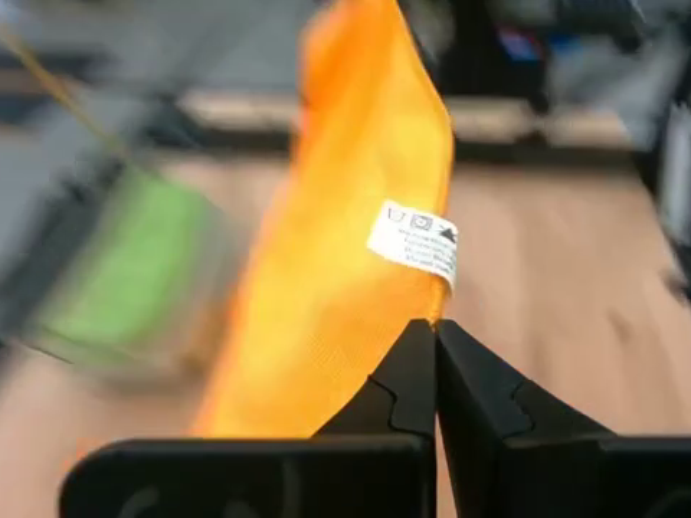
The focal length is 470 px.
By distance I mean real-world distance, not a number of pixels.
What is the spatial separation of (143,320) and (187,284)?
0.221ft

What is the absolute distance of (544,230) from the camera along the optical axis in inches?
22.49

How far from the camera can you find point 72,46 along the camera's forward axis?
310.1 centimetres

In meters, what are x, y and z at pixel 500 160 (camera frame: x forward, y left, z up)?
(0.666, -0.228, 0.145)

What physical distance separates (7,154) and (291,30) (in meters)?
1.742

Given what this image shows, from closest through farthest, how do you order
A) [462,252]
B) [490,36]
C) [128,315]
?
[128,315]
[462,252]
[490,36]

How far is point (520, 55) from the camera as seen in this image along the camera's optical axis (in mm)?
809

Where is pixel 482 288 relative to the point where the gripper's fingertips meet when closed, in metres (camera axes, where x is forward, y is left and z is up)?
(0.411, -0.136, -0.014)

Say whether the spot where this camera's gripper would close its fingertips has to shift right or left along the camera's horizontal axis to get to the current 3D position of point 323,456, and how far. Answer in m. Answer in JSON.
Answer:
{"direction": "left", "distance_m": 0.023}

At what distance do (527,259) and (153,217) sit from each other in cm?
42.1

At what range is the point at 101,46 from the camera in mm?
3077

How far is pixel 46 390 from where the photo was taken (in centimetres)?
48.6

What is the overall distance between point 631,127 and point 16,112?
2935mm

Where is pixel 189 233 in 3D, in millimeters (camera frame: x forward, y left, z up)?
(497, 159, 26)

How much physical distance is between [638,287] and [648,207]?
14.8 cm

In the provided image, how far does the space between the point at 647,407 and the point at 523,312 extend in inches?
5.77

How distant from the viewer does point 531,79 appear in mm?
804

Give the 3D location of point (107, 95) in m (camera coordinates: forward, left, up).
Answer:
(2.660, 1.287, 0.889)

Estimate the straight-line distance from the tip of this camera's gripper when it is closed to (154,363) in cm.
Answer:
40.7

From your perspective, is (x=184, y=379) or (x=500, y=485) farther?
(x=184, y=379)

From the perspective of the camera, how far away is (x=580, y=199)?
1.984 ft

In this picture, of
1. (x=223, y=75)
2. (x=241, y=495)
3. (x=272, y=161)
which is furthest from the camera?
(x=223, y=75)

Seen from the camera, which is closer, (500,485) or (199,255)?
(500,485)

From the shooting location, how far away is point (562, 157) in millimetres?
649

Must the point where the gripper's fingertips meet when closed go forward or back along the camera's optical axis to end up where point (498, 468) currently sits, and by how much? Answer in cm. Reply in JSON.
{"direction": "back", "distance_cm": 4.9}

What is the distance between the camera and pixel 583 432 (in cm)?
5.6
